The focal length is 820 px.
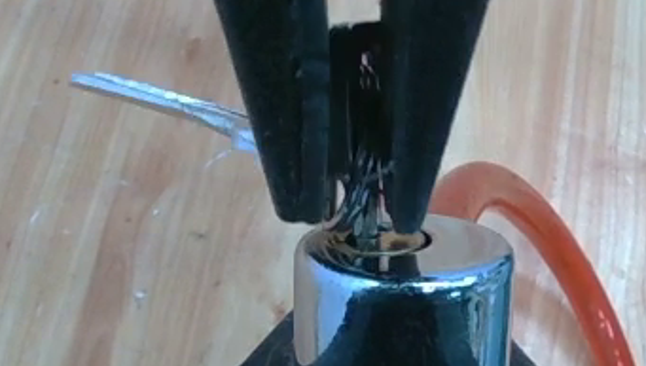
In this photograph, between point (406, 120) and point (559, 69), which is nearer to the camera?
point (406, 120)

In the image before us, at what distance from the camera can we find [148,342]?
27.9 cm

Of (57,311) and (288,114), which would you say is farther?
(57,311)

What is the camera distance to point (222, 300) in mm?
284

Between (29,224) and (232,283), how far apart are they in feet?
0.237

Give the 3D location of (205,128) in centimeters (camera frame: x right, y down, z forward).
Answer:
(-4.2, -2.0, 30.4)

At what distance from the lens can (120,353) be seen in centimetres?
27.8

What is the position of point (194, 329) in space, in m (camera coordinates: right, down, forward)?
(-0.043, 0.050, 0.281)

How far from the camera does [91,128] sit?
303 millimetres

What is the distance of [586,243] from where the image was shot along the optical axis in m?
0.294

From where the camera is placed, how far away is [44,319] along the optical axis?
0.922 ft

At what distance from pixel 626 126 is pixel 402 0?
10.55 inches

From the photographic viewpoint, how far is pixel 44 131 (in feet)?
0.991

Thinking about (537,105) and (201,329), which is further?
(537,105)

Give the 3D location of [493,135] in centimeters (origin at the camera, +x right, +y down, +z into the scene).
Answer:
(6.5, -1.8, 30.6)

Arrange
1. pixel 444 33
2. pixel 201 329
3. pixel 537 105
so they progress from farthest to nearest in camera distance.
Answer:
pixel 537 105
pixel 201 329
pixel 444 33

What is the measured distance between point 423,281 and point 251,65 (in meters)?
0.028

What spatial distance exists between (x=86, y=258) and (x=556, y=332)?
0.166 metres

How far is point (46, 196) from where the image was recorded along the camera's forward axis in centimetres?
29.5

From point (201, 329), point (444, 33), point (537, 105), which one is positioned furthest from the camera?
point (537, 105)

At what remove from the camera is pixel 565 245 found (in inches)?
11.26

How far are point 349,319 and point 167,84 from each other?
238 mm

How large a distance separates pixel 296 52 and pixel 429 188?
2.3 centimetres
